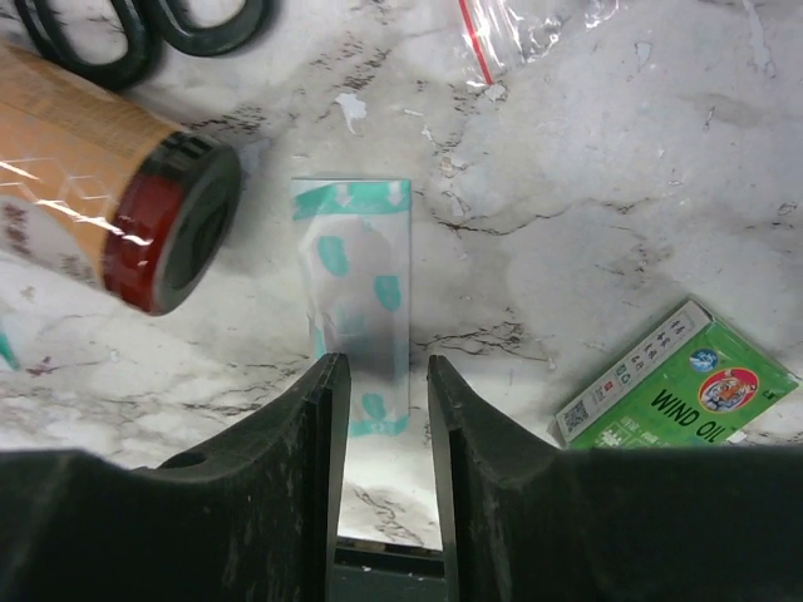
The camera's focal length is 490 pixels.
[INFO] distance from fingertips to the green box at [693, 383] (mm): 84
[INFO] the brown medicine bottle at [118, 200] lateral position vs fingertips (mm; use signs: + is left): 51
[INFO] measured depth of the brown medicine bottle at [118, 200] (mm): 97
